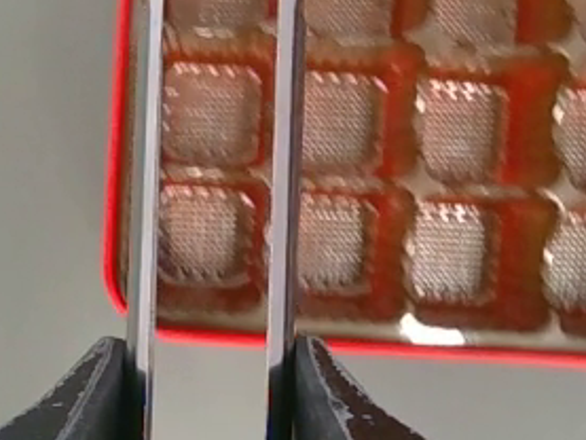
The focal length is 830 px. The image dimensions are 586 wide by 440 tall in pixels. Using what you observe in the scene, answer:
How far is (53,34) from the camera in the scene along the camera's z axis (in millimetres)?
288

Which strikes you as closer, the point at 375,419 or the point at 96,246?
the point at 375,419

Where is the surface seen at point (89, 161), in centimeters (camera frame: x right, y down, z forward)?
(-7.2, -2.0, 29.0)

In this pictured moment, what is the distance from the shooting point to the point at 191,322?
0.236 meters

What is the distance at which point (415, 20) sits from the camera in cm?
28.1

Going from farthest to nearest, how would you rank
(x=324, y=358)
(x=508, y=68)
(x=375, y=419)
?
1. (x=508, y=68)
2. (x=324, y=358)
3. (x=375, y=419)

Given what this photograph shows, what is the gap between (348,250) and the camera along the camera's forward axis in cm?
29.0

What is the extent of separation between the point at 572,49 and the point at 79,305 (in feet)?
0.593

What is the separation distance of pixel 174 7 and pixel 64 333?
12.0 centimetres

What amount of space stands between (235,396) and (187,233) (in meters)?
0.061

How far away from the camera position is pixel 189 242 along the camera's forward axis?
11.23 inches

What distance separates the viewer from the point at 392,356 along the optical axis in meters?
0.297

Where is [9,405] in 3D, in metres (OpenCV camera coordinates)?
(-0.102, 0.066, 0.288)

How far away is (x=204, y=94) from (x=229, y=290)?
6.8 cm

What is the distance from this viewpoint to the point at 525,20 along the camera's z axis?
0.281 m

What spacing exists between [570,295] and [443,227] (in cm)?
5.1

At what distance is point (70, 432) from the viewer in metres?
0.095

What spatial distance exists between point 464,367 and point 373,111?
0.096m

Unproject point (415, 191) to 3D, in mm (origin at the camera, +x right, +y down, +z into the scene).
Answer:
(41, -9, 287)

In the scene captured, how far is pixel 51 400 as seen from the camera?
10.8 centimetres

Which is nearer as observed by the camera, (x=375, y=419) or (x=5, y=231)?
(x=375, y=419)

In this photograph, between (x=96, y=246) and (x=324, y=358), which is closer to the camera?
(x=324, y=358)

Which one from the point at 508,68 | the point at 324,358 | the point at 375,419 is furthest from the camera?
the point at 508,68
